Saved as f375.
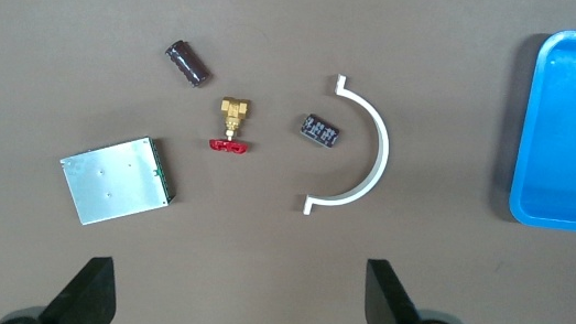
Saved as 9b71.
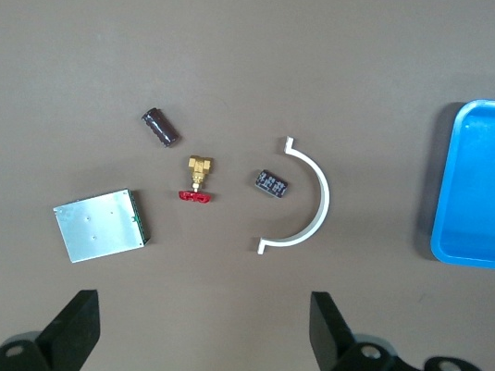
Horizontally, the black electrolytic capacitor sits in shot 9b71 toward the left.
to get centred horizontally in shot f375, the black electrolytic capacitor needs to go right.
